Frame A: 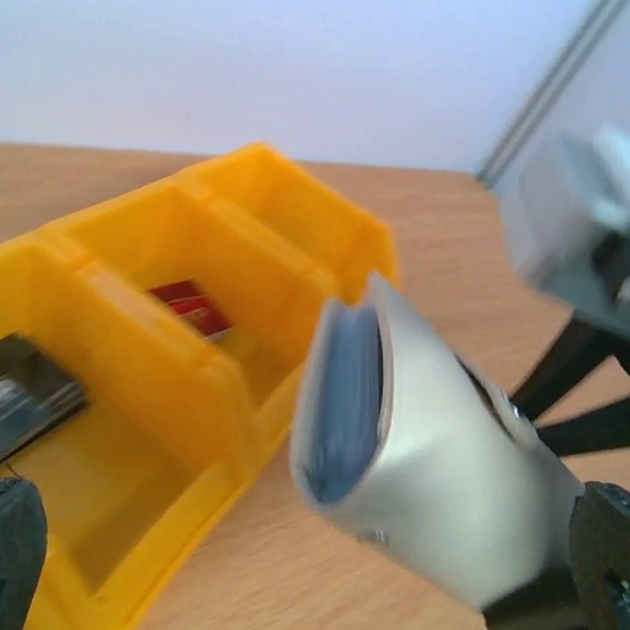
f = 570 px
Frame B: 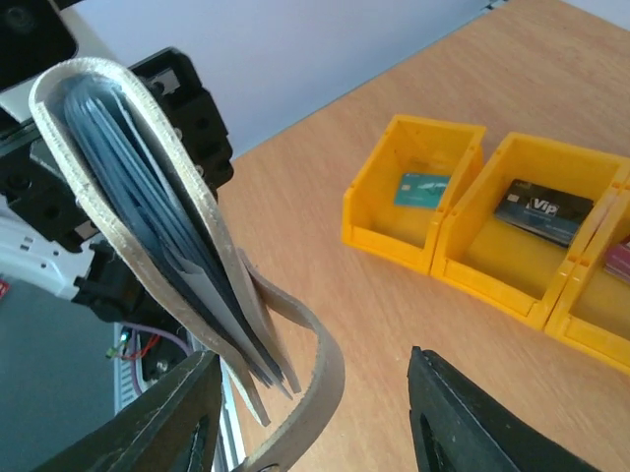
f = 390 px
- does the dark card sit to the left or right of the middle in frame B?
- Right.
